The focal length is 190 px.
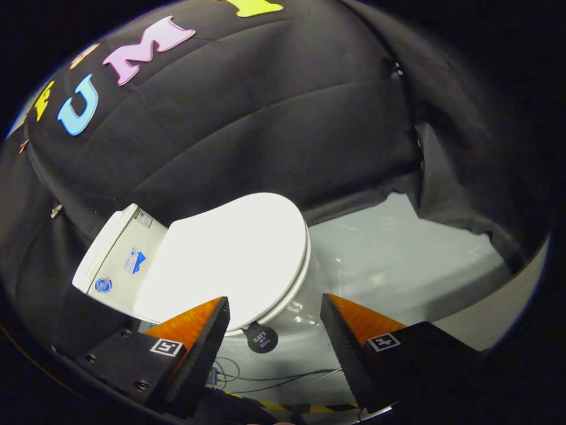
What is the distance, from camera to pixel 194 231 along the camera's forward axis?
1.324 ft

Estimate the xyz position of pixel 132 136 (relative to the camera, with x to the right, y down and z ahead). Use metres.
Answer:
(-0.539, -0.327, 0.488)

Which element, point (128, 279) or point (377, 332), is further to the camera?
point (128, 279)

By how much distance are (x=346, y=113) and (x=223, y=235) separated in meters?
0.533

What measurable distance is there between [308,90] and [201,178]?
1.627ft

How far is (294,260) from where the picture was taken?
235mm

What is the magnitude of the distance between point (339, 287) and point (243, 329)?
1.229 ft

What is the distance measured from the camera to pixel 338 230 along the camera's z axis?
24.93 inches

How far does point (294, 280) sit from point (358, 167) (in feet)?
1.864

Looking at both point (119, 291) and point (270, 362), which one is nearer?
point (119, 291)

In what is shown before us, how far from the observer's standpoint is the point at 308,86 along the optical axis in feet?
1.455

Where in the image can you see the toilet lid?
(231, 253)

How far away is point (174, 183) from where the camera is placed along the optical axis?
65.2cm

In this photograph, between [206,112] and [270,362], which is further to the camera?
[206,112]

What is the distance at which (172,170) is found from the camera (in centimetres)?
61.4

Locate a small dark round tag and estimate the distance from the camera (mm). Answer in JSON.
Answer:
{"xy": [260, 339], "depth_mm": 162}

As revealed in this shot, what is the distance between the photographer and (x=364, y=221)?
1.999 feet

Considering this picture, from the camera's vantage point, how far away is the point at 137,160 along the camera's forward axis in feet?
1.834

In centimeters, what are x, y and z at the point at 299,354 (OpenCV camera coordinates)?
(4.7, 40.9, 36.0)
